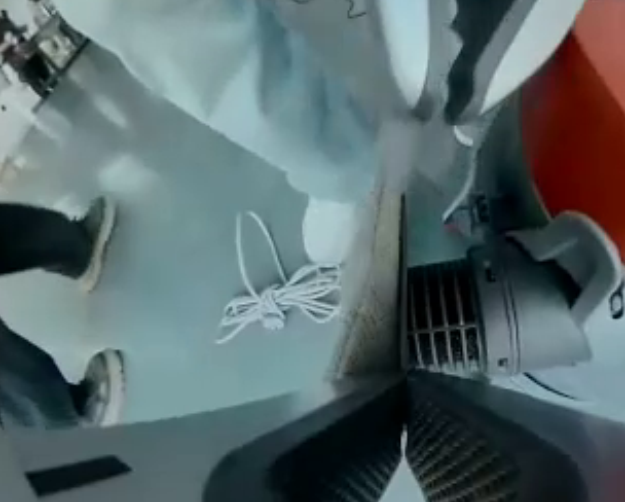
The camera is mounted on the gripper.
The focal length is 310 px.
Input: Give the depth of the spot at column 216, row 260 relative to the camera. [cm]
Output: 75.1
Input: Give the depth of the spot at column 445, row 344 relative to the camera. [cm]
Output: 13.0
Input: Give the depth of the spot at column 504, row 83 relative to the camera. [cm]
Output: 9.1
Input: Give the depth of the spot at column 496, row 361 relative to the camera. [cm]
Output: 12.1
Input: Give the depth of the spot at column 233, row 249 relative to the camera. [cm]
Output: 73.3
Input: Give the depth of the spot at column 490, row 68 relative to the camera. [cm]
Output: 9.0
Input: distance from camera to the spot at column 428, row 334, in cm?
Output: 13.3
